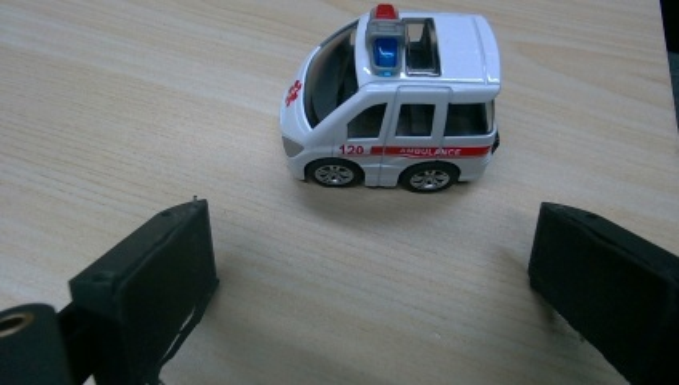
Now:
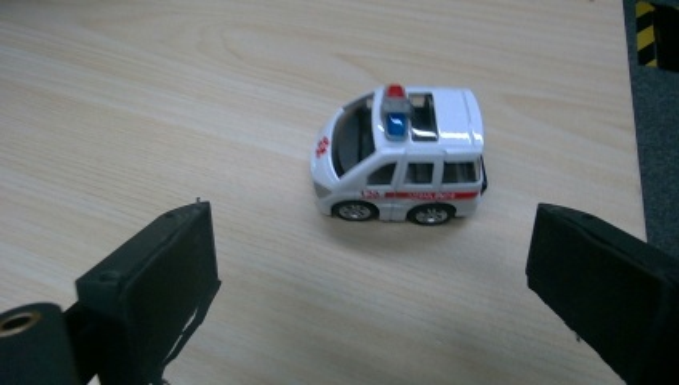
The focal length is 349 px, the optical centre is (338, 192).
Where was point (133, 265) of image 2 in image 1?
on the gripper
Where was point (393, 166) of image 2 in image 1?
[381, 108]
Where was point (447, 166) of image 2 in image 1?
[451, 111]
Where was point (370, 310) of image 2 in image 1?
[352, 296]
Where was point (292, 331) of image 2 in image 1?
[252, 322]
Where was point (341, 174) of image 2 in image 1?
[316, 123]
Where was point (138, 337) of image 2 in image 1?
on the gripper
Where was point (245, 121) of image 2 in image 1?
[206, 70]
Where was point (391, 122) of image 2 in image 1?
[379, 53]
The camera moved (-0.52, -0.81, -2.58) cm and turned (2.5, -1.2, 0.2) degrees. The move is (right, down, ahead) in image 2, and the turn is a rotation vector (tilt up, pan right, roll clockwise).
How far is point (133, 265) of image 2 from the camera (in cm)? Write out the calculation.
Same point in image 1: it moves with the camera, so can't triangulate
Estimated depth: about 5.8 cm
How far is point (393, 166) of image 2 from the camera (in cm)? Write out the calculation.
Same point in image 1: (381, 108)
Lens distortion: small
Without the rotation = (381, 108) rotated by (-2.5, 1.2, -0.2) degrees = (388, 124)
Parallax in y = 124 - 166 = -42 px
Pixels from centre = 124 - 192 = -68 px
Depth = (focal length * move down - pixels from centre * move ahead) / parallax = (349 * (-0.81) - (-68) * (-2.58)) / (-42) = (-282.69 - 175.44) / (-42) = -458.13 / (-42) = 10.9 cm
